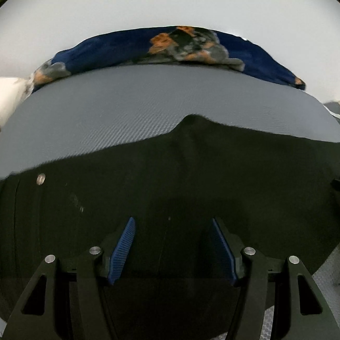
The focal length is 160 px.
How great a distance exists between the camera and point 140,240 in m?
0.116

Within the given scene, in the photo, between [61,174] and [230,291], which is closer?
[230,291]

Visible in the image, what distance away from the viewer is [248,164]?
166 mm

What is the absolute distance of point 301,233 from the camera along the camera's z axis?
120mm

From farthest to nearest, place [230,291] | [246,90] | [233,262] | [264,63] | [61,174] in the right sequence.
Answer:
[264,63] → [246,90] → [61,174] → [230,291] → [233,262]

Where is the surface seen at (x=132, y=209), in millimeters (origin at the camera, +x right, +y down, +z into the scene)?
(-31, 33, 129)

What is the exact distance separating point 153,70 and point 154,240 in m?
0.395

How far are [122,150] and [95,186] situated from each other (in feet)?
0.166

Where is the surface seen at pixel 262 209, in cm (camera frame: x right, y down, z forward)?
(9.1, 3.8, 13.5)

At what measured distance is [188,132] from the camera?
18.4cm

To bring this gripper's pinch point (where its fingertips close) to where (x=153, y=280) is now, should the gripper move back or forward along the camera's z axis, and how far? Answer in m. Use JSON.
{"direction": "back", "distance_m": 0.030}

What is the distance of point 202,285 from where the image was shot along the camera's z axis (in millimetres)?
97

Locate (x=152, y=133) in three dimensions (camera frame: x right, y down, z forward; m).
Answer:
(-0.022, -0.047, 0.202)

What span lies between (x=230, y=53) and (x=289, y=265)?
50.5 cm

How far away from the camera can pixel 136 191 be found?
13.8cm

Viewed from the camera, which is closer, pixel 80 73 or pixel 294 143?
pixel 294 143

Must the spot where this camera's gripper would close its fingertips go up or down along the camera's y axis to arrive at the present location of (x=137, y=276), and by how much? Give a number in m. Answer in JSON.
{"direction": "down", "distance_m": 0.038}

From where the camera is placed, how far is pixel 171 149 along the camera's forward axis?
0.170 m

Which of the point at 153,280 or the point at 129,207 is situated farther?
the point at 129,207

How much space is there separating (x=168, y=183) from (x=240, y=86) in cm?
34.3

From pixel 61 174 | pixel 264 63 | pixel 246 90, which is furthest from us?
pixel 264 63

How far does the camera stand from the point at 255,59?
0.368m

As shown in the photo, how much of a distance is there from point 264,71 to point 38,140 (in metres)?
0.623

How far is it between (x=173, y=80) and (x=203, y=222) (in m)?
0.310

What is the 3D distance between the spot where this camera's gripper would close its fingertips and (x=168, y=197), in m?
0.019

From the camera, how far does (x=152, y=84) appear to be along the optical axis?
299 millimetres

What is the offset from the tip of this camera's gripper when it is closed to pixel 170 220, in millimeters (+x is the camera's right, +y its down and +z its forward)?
(0, 1, -2)
